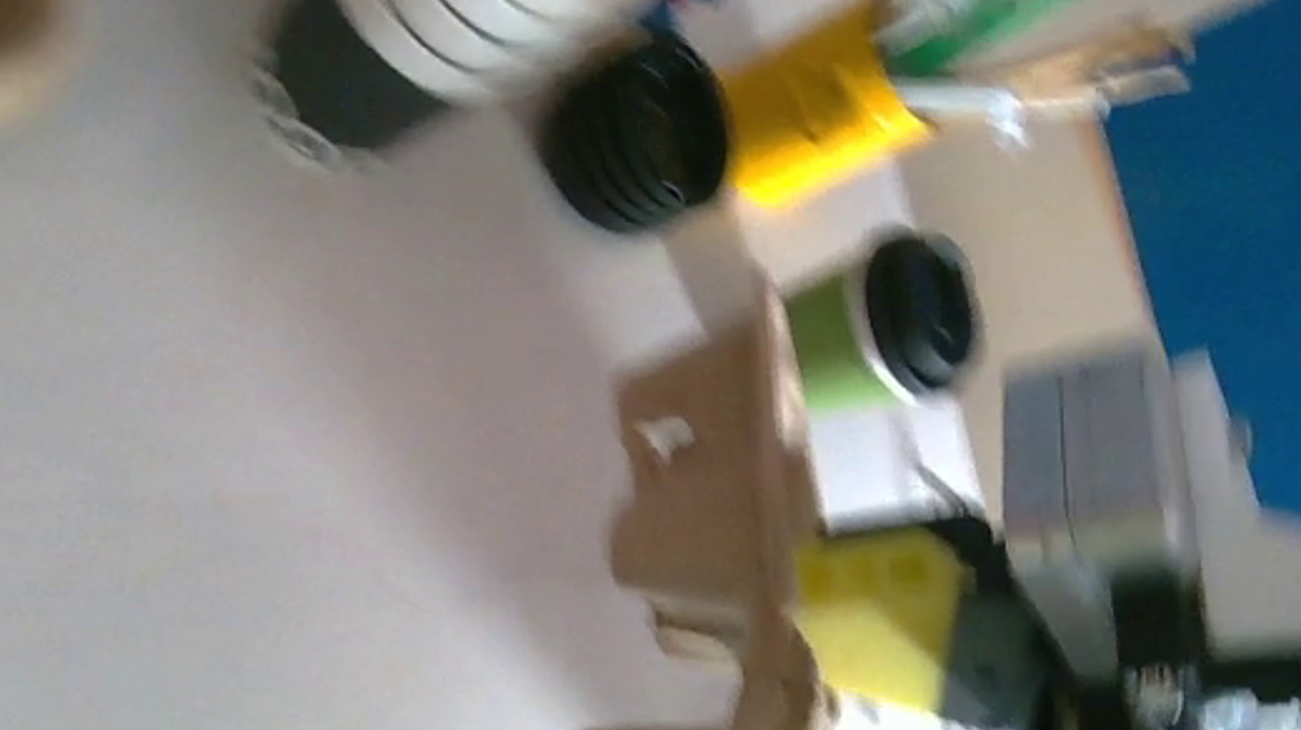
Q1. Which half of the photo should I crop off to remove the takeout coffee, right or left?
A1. right

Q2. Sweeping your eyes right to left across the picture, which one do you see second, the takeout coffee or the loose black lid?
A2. the loose black lid

